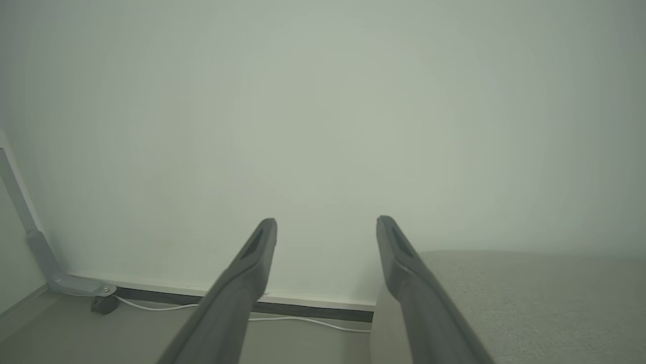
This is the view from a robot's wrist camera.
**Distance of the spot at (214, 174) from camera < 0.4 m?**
no

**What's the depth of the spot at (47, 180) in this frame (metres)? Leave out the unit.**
0.630

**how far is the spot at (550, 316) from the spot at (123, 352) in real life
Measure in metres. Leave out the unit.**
0.882

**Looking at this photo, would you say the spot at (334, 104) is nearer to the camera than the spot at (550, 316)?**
no

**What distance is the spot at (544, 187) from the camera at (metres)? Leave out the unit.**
0.533

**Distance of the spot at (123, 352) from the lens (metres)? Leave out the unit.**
0.612

